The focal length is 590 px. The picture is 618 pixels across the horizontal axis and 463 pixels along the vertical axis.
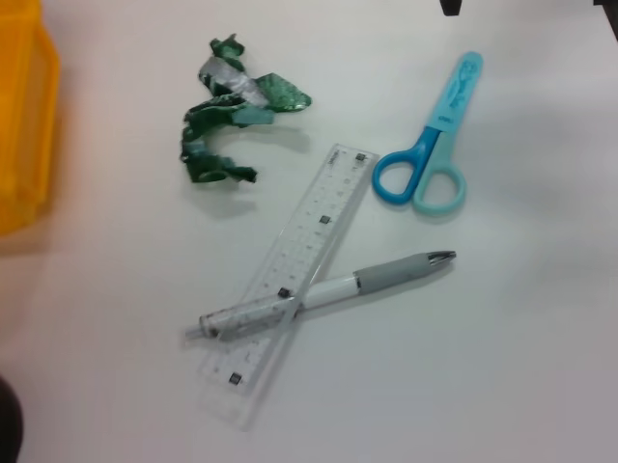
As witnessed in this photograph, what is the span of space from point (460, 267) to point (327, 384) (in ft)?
0.316

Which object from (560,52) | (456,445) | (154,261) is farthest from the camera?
(560,52)

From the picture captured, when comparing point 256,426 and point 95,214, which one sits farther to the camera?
point 95,214

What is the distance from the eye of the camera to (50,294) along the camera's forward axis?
32.9cm

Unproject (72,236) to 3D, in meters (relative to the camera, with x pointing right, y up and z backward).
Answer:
(-0.134, -0.002, -0.345)

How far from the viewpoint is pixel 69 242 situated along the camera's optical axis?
1.128 feet

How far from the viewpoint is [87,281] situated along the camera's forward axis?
0.331 metres

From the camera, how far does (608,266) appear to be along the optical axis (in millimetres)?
316

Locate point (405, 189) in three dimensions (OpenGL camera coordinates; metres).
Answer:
(0.060, 0.026, -0.346)

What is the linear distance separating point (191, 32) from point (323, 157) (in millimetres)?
143

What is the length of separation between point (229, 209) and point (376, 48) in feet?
0.505

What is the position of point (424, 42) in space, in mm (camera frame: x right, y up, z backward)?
(82, 129, -399)

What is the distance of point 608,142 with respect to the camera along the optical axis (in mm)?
353

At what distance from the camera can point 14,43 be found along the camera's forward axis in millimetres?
347

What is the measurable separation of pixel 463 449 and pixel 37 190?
0.826 ft

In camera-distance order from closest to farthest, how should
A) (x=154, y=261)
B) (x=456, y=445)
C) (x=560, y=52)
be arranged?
1. (x=456, y=445)
2. (x=154, y=261)
3. (x=560, y=52)

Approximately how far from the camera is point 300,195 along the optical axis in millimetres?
349

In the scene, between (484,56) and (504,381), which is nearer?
(504,381)

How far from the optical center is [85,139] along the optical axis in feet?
1.242

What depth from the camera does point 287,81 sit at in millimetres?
391

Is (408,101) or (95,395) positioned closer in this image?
(95,395)

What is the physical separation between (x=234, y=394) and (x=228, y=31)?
0.254m

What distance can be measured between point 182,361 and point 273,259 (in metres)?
0.072
